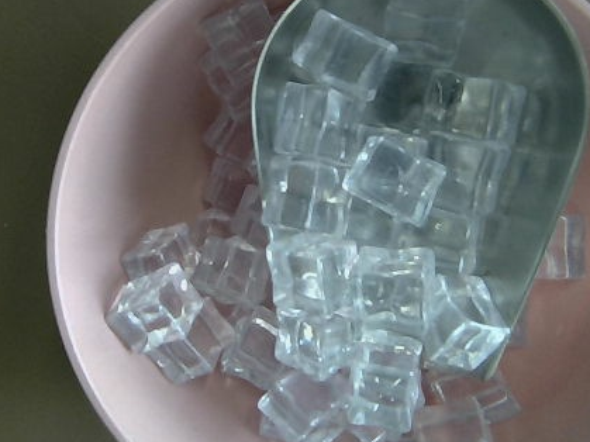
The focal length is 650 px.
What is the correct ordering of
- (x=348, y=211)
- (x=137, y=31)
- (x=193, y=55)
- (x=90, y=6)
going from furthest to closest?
1. (x=90, y=6)
2. (x=193, y=55)
3. (x=348, y=211)
4. (x=137, y=31)

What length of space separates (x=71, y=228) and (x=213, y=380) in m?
0.093

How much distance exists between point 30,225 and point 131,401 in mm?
116

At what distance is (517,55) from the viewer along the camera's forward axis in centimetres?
19.8

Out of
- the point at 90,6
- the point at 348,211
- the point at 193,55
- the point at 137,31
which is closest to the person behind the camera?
the point at 137,31

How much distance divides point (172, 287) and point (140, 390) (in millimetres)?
36

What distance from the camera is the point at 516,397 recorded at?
0.827 feet

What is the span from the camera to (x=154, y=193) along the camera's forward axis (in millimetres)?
260

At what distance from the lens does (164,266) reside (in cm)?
23.4

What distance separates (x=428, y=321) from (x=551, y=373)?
0.221 ft

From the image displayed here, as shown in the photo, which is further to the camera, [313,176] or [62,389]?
[62,389]

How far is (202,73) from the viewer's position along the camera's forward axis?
24.7 centimetres

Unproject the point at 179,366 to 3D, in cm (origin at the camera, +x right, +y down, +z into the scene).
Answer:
(-4.2, 5.3, 24.0)

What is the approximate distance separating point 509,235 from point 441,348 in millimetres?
43

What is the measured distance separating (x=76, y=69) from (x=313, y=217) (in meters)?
0.147

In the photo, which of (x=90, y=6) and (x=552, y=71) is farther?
(x=90, y=6)

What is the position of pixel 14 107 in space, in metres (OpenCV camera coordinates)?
(-0.128, -0.051, 0.288)

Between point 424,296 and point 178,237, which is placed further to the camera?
point 178,237

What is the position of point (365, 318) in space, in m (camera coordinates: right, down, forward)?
(0.023, 0.032, 0.215)

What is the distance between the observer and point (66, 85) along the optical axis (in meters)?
0.288

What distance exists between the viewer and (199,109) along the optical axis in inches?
10.31

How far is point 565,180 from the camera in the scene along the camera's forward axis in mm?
194

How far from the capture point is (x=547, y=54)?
0.617ft
